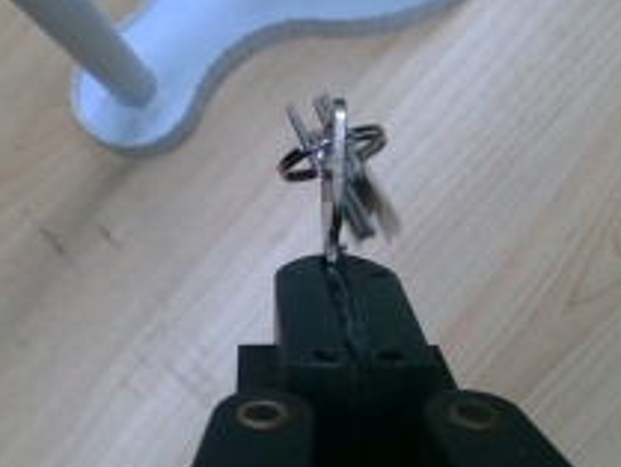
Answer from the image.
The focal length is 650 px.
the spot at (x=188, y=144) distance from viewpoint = 29.3 centimetres
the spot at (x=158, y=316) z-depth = 28.0 centimetres
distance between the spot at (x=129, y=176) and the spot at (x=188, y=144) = 3.1 centimetres
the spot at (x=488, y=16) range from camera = 29.3 centimetres
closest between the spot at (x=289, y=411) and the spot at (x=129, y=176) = The spot at (x=289, y=411)
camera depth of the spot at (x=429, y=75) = 29.0 centimetres
